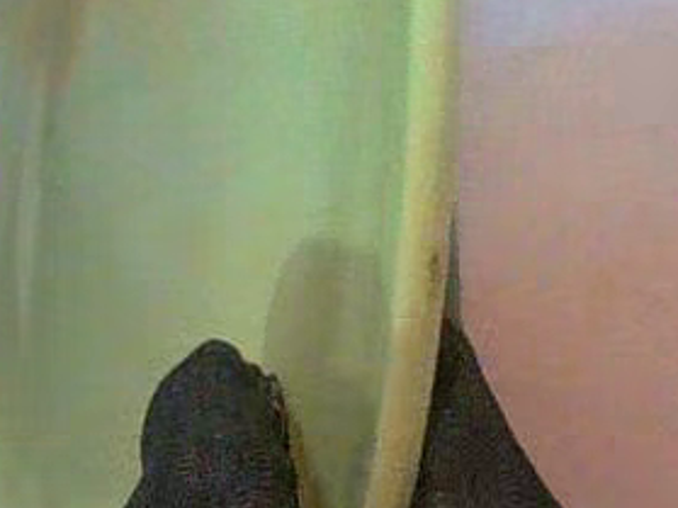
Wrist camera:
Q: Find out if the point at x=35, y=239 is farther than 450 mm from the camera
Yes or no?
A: no
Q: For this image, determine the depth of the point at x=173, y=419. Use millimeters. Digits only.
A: 79
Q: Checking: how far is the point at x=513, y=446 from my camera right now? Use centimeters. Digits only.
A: 7.5
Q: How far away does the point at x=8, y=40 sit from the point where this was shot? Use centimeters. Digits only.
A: 21.8
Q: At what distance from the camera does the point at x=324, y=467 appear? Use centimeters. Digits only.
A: 9.4
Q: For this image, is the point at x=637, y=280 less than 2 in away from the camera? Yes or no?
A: no
